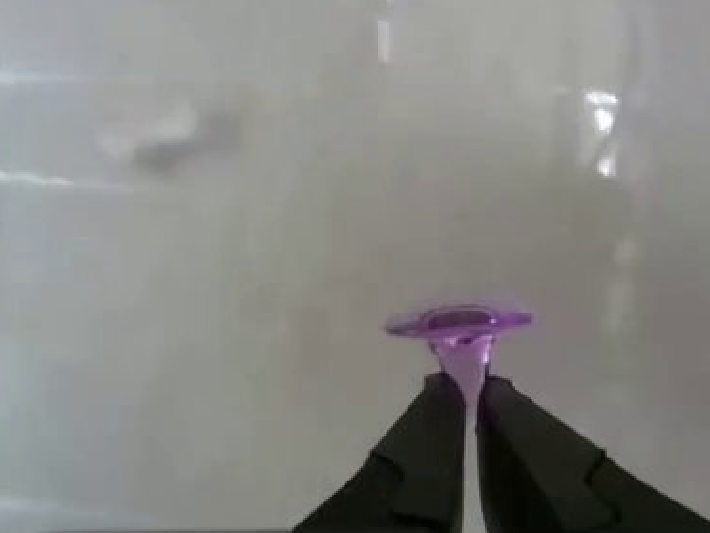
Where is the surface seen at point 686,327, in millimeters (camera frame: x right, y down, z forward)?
(75, 14, 133)

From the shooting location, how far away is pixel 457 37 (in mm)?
141

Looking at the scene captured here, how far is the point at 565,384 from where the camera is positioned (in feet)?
0.459

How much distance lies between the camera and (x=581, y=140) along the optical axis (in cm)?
13.6

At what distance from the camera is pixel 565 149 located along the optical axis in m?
0.137

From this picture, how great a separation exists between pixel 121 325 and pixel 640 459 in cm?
13.3

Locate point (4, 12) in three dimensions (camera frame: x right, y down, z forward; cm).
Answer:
(-8.7, -6.3, 16.6)

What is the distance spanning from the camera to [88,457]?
0.557ft

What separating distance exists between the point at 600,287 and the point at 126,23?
13.0 cm

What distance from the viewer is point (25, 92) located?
0.166m

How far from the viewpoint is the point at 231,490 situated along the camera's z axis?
6.34 inches

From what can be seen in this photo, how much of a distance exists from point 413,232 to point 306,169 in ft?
0.098

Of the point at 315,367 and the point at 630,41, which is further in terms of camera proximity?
the point at 315,367

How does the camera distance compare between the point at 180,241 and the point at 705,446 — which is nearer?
the point at 705,446

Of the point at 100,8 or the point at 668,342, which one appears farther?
the point at 100,8

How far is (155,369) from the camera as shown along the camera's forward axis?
0.536 feet
